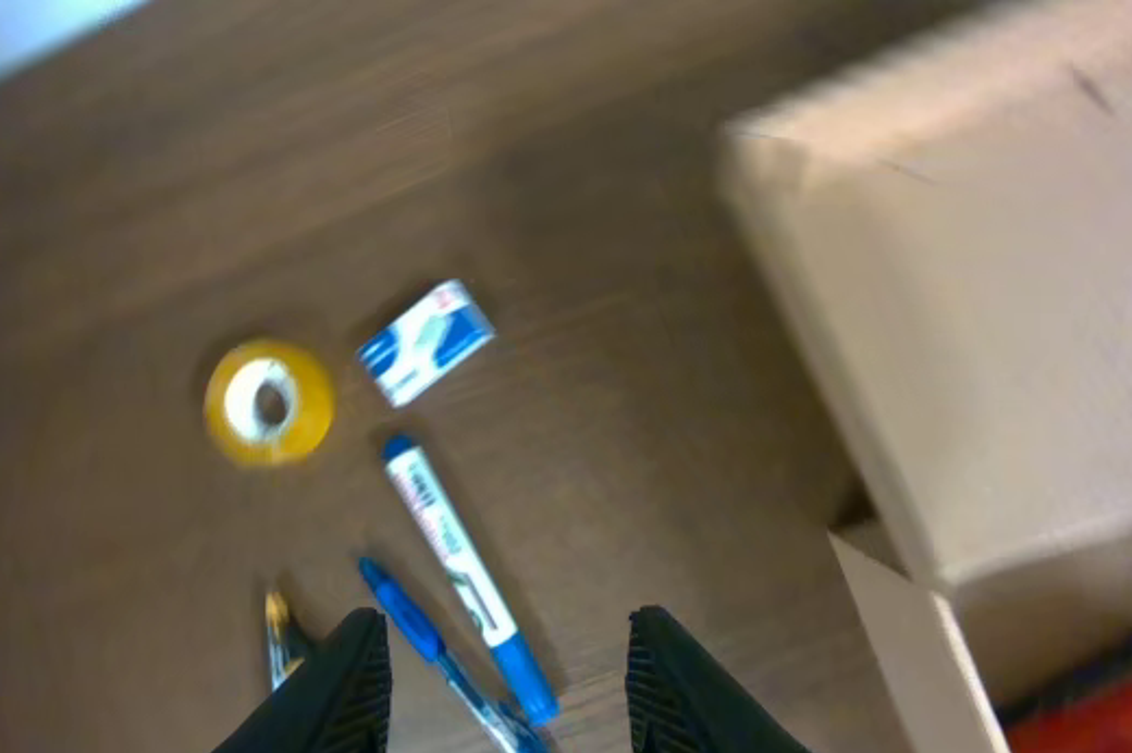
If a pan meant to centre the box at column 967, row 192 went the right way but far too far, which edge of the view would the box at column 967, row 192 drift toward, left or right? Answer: left
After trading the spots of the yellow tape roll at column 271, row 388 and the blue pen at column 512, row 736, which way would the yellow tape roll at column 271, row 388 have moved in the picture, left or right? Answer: right
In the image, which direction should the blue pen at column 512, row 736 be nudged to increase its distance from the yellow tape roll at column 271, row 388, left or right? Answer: right
